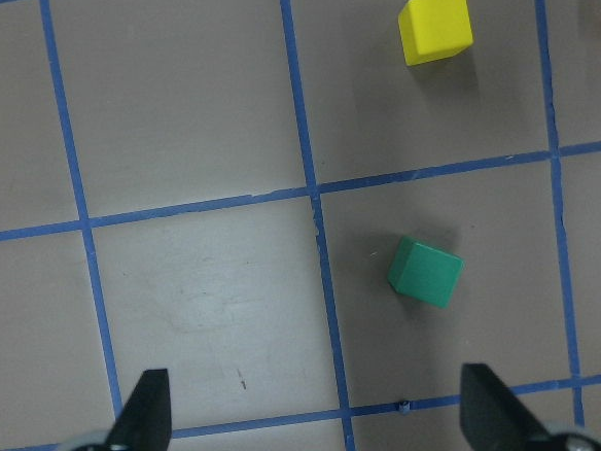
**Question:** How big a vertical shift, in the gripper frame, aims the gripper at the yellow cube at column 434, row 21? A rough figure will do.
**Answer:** 0.19 m up

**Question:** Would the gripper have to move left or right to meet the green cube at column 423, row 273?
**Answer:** Right

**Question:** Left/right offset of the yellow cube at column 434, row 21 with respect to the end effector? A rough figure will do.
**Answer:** 0.13 m right

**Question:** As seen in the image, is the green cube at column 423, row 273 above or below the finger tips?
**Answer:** Above

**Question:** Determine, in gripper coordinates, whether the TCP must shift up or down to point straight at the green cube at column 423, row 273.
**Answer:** Down

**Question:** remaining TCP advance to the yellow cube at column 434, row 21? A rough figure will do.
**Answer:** 0.28 m

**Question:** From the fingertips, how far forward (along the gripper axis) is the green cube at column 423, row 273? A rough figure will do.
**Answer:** 0.29 m

